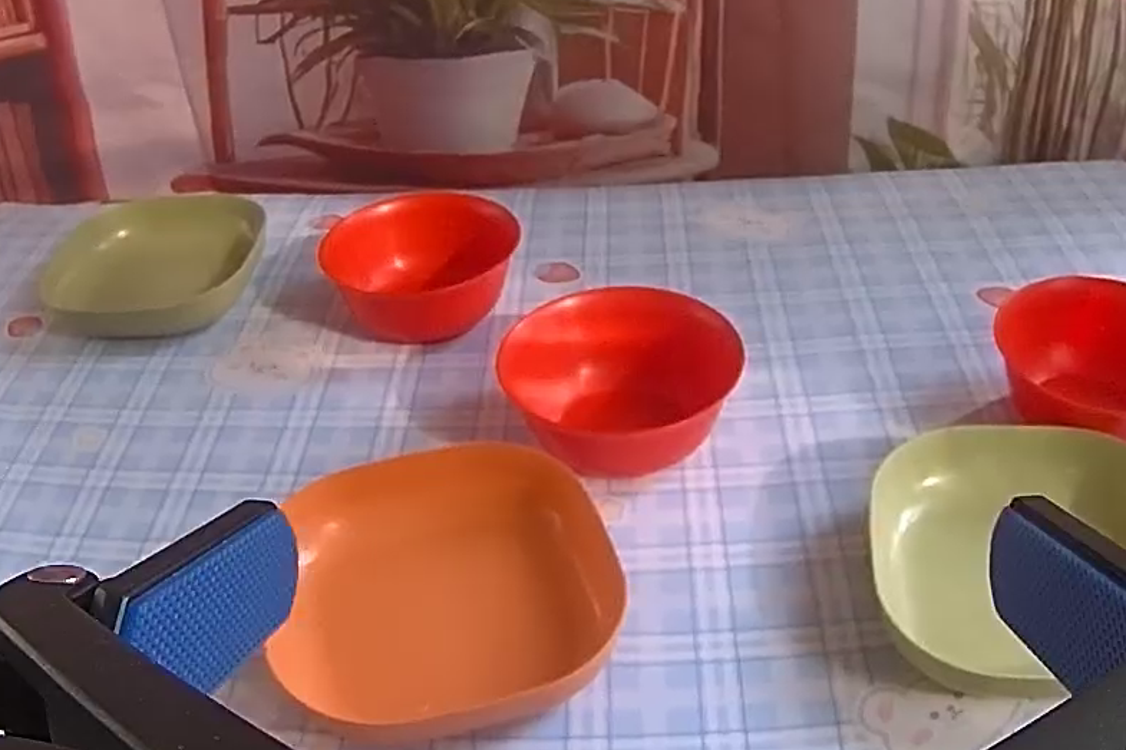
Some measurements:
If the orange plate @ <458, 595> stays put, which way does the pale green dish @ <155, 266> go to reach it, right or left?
right
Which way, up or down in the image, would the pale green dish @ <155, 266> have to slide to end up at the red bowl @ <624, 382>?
down
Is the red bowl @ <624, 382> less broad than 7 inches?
yes
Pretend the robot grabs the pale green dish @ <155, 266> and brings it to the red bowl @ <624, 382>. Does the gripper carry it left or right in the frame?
right
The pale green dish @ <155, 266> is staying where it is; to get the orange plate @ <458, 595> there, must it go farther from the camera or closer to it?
farther
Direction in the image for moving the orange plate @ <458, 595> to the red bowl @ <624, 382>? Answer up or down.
up
